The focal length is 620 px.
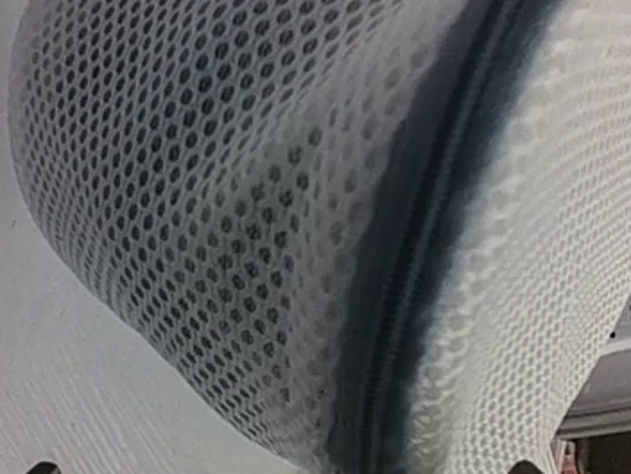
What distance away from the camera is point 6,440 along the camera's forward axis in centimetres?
27.0

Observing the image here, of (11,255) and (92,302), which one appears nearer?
(11,255)

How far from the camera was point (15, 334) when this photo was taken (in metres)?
0.289

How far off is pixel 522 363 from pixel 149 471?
0.290 m

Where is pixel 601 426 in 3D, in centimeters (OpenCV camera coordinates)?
(40.3, 27.2, 77.9)

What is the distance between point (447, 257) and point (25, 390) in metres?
0.278

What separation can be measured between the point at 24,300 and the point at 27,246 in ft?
0.097

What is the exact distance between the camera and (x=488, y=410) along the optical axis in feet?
0.338

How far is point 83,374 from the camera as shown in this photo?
1.046ft

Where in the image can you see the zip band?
[450, 196]

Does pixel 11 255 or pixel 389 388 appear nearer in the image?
pixel 389 388

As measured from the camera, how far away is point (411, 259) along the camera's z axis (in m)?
0.077

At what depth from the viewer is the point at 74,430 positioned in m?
0.305

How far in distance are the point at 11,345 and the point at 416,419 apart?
10.47 inches

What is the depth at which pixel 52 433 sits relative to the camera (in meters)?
0.294

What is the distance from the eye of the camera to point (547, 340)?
0.389 feet

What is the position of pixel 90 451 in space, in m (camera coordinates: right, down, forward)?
(-0.122, 0.120, 0.310)
